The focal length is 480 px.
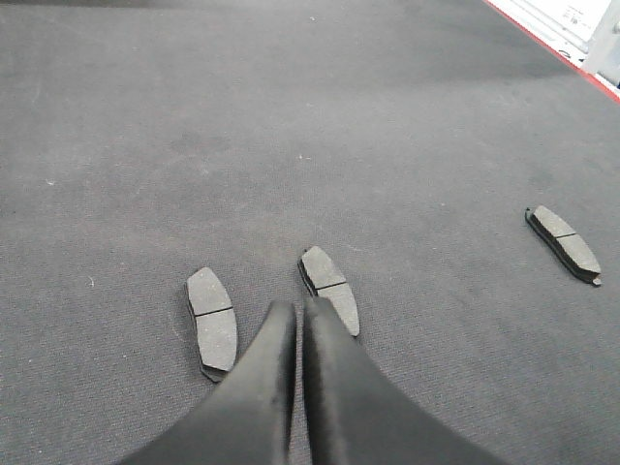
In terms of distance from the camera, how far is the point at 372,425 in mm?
68

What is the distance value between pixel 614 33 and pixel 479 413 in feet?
2.645

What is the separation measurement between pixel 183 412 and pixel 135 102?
415 mm

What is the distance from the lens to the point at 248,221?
1.648ft

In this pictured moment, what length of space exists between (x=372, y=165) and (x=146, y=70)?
350mm

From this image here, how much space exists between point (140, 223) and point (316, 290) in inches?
7.43

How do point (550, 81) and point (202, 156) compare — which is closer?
point (202, 156)

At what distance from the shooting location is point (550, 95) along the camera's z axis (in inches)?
32.21

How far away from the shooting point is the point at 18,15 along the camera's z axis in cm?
74.2

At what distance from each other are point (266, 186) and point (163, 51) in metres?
0.327

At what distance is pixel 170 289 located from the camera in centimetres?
43.0

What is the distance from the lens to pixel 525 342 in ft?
1.469

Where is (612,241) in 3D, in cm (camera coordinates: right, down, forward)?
(37.0, 3.5, 56.8)

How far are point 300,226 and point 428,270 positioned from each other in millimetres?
140

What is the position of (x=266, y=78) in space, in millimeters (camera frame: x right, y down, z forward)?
(-48, -200, 717)

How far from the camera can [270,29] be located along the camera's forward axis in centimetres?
83.9

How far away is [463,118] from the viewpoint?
0.720 metres

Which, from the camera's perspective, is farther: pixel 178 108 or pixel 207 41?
pixel 207 41

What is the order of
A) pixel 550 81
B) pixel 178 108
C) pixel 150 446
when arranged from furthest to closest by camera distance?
pixel 550 81 → pixel 178 108 → pixel 150 446

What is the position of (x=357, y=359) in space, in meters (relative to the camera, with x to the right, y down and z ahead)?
(0.011, 0.028, 0.091)

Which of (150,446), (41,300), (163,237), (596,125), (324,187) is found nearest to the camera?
(150,446)

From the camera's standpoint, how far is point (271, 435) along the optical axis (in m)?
0.068

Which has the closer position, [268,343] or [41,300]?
[268,343]
